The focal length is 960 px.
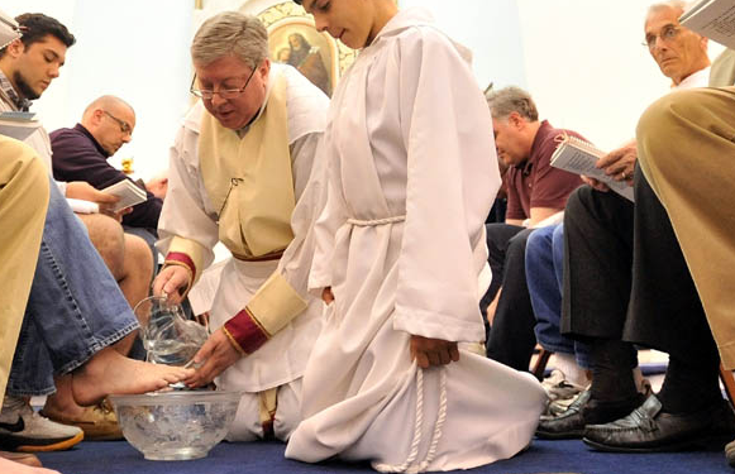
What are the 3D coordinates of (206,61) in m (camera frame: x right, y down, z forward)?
(-0.48, -0.52, 2.81)

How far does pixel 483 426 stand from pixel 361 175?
63cm

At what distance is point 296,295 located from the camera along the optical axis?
282cm

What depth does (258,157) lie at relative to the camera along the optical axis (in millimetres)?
2953

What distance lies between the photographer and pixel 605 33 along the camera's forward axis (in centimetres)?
716

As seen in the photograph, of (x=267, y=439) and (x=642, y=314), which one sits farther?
(x=267, y=439)

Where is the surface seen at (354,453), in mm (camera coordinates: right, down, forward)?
(-28, 475, 2120)

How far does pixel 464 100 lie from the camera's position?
220 cm

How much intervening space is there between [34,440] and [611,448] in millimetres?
1390

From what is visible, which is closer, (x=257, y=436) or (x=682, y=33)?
(x=257, y=436)

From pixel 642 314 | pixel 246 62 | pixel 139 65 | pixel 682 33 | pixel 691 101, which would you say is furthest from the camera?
pixel 139 65

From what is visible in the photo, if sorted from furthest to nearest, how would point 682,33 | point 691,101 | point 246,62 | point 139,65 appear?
point 139,65 > point 682,33 > point 246,62 > point 691,101

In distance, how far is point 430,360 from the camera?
2.07 meters

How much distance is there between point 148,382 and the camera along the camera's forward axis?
2048mm

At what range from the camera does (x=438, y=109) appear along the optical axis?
212cm

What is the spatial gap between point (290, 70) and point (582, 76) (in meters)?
4.71

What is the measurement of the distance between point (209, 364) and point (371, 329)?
2.58 feet

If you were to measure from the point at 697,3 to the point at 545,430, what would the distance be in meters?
1.31

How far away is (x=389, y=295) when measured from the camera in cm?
217

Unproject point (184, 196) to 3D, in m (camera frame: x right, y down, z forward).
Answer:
(-0.60, -0.13, 3.12)

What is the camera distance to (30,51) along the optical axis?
4.02 m

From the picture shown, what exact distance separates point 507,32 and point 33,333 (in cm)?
679
